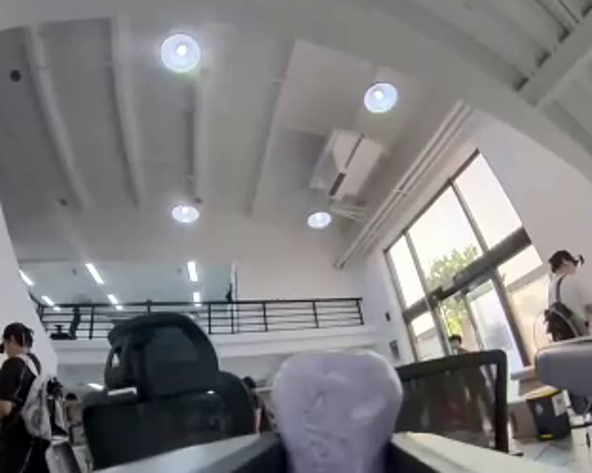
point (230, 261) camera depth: 618 cm
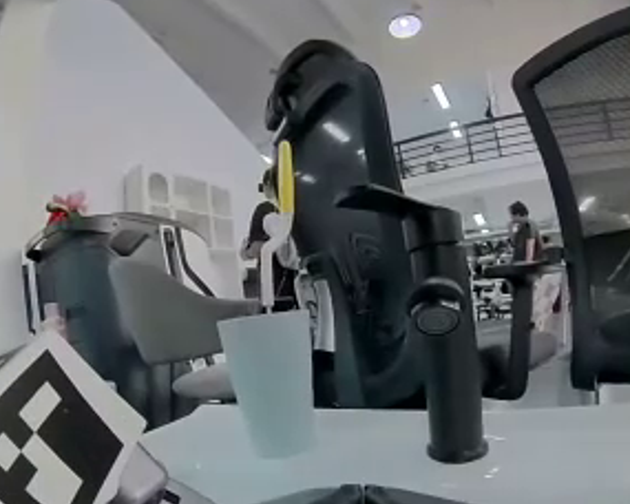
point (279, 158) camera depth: 34 cm
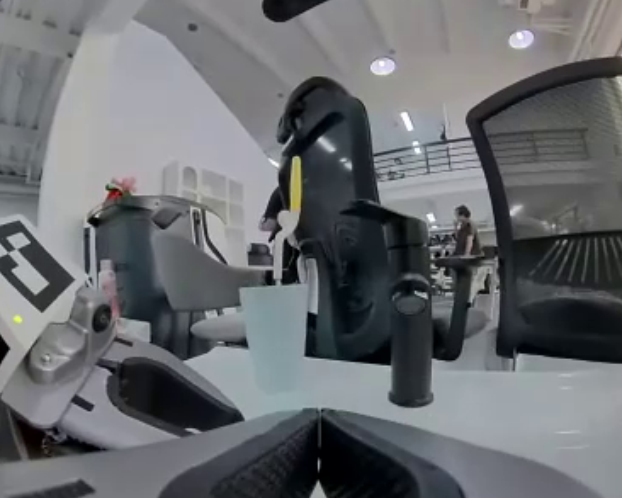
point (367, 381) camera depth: 27 cm
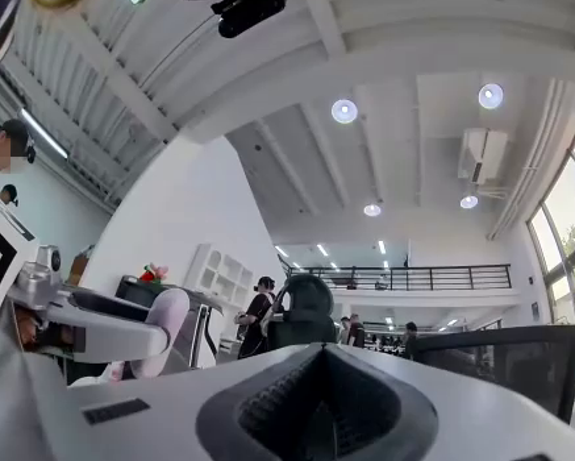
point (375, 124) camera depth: 401 cm
